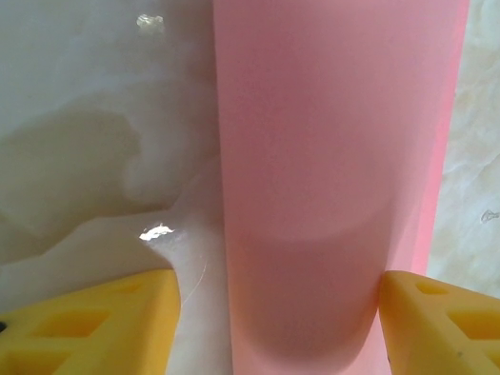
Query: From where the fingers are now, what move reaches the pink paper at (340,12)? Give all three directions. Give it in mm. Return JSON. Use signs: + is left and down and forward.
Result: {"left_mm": -12, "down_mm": -64, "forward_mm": 12}
